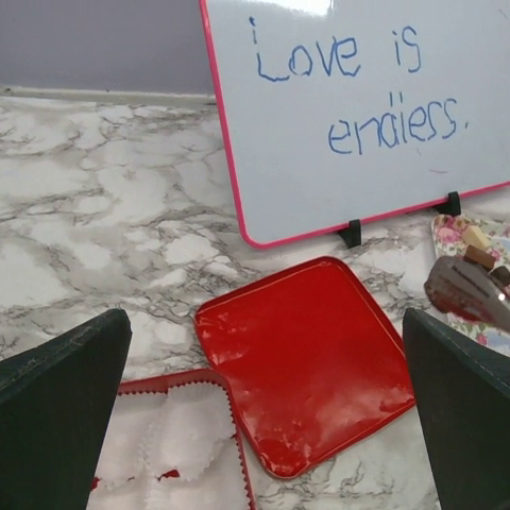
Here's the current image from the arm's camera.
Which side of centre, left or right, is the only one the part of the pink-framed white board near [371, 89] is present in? right
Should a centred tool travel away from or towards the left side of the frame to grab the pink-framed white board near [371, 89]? away from
